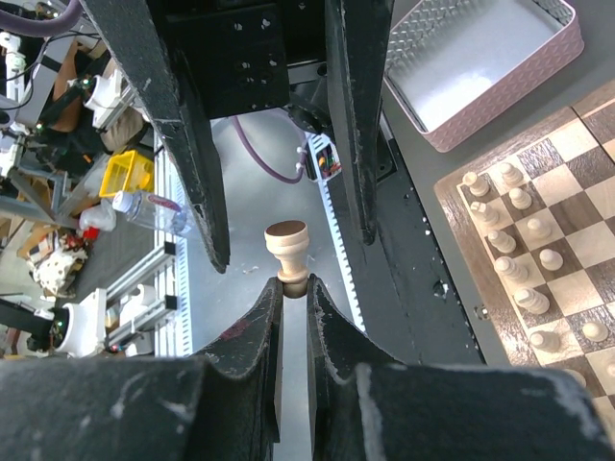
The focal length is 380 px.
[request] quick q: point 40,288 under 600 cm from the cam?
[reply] Yes
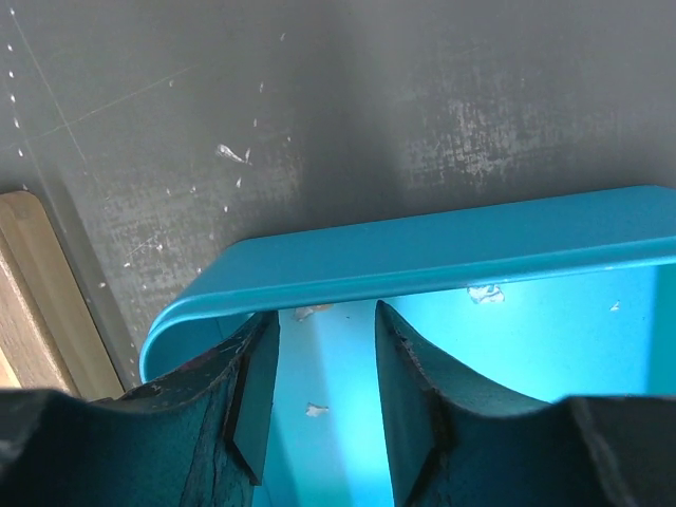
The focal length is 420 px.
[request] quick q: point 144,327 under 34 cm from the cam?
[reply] Yes
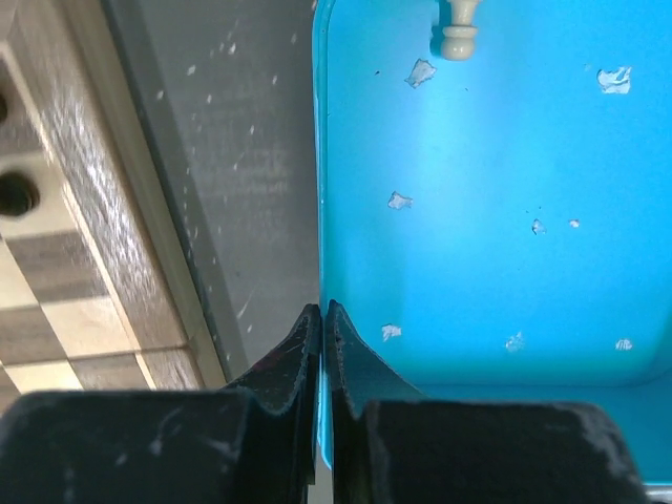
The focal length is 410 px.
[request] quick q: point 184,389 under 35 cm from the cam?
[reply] Yes
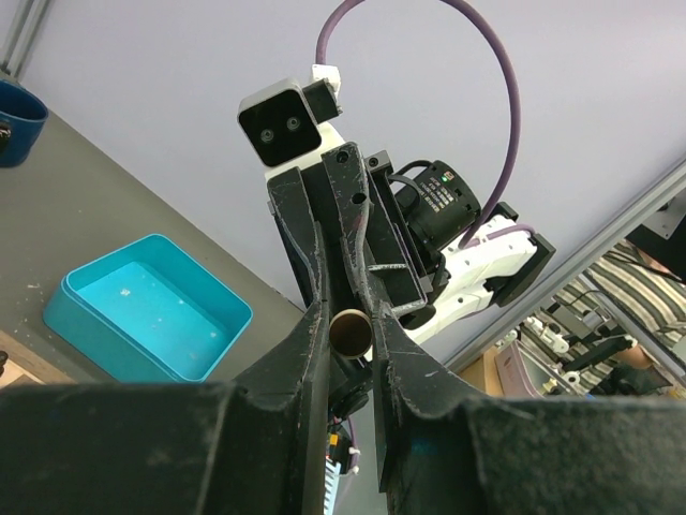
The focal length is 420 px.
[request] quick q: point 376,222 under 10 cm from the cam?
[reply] No
